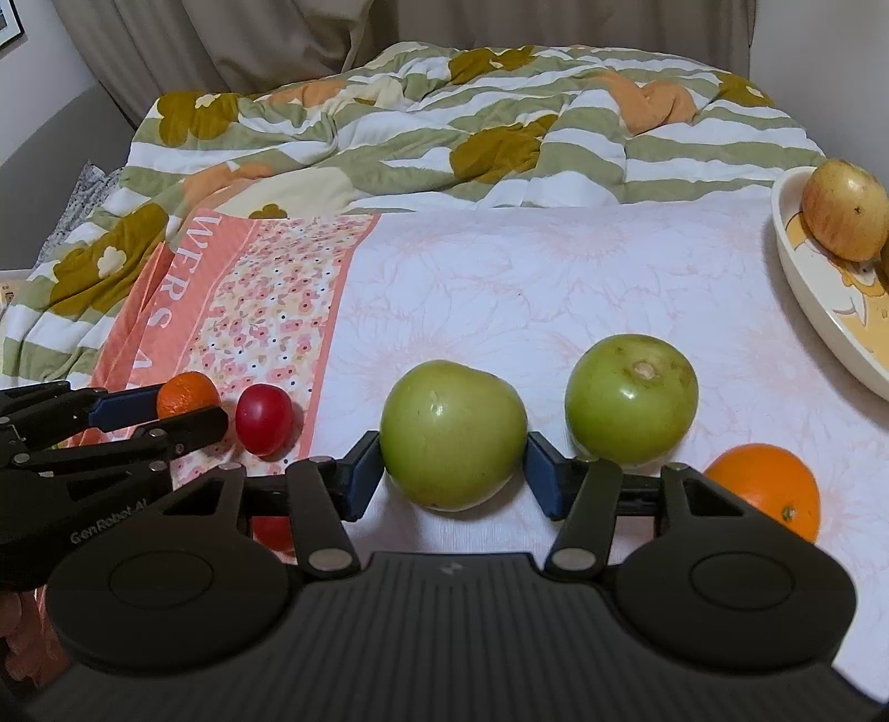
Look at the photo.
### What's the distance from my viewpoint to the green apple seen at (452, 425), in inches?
The depth of the green apple seen at (452, 425) is 4.7in.

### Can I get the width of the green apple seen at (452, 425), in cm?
The width of the green apple seen at (452, 425) is 4.6cm.

